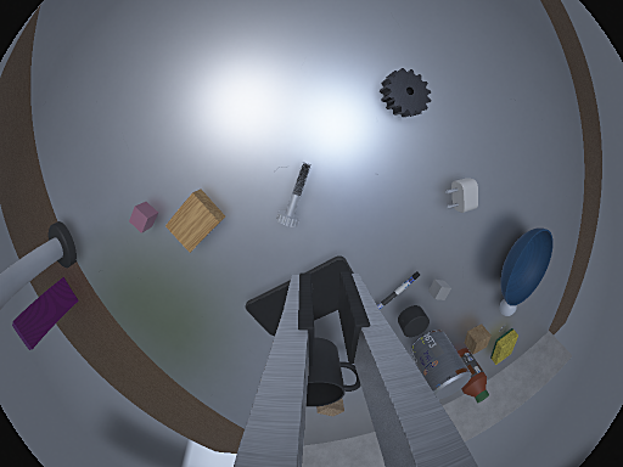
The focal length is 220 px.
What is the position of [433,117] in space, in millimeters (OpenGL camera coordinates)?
(143, 136, -206)

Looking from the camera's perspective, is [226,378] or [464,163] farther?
[226,378]

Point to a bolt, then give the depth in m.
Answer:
[288,215], 0.225 m

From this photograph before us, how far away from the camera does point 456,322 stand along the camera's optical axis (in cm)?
32.8

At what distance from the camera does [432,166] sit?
0.227 m

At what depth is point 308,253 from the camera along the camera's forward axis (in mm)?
259

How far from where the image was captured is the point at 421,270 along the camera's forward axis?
0.278 m

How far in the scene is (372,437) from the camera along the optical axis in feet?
1.659

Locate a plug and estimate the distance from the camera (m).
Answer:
[464,195], 0.215 m

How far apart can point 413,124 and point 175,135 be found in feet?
0.879

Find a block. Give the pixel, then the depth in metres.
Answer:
(195,219), 0.214 metres

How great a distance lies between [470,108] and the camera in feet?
0.656

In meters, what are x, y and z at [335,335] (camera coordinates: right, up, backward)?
(0.036, -0.155, -0.312)

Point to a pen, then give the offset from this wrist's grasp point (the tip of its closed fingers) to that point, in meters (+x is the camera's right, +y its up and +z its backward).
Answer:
(398, 291), offset (0.112, -0.048, -0.166)

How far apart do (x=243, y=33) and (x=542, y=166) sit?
1.635 feet

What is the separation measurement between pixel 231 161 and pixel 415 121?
20.8 cm

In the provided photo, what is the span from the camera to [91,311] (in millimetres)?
1429

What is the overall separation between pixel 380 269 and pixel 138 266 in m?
0.347

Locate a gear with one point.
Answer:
(400, 96)

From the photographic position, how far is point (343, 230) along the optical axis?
0.824ft

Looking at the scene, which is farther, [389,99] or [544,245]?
[544,245]

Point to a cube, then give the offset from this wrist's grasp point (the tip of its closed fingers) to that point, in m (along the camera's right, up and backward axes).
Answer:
(439, 290), offset (0.173, -0.049, -0.154)
